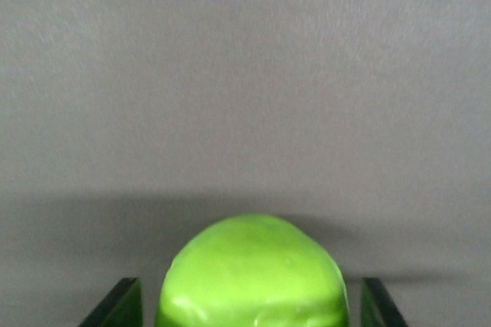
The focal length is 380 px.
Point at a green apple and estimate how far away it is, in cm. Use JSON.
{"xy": [251, 318], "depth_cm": 11.4}
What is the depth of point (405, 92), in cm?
18.0
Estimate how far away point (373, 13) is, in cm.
17.7
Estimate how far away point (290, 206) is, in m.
0.18
